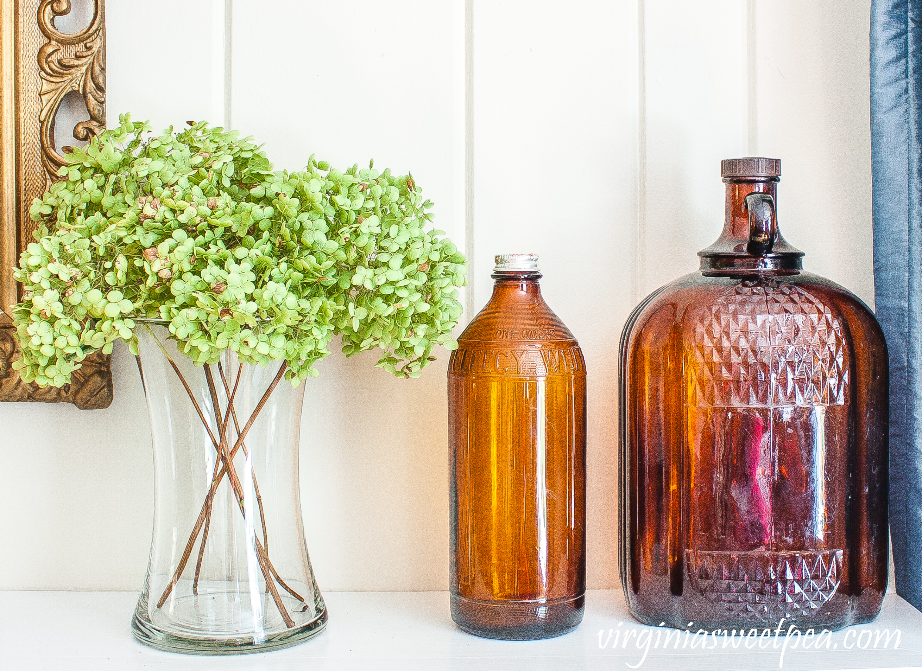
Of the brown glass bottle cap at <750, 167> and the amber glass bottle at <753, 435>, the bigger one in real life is the amber glass bottle.
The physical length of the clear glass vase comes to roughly 0.209 meters.
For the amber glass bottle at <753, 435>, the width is 0.169 meters.
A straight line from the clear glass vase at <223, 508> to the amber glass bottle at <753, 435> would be 0.334 meters long.
